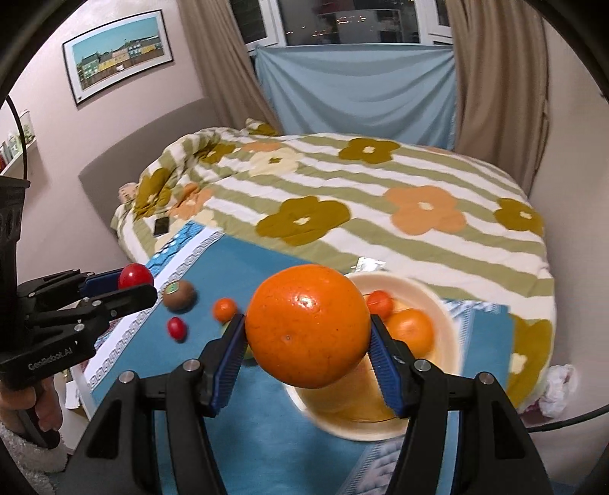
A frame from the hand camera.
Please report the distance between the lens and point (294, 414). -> 8.6 inches
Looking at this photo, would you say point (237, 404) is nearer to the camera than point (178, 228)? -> yes
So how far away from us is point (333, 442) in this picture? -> 7.5 inches
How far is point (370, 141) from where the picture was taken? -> 40.0 inches
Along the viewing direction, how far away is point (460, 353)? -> 7.7 inches
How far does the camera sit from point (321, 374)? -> 3.5 inches
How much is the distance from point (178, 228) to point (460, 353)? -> 38.4 inches
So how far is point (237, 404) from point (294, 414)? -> 2.7 inches
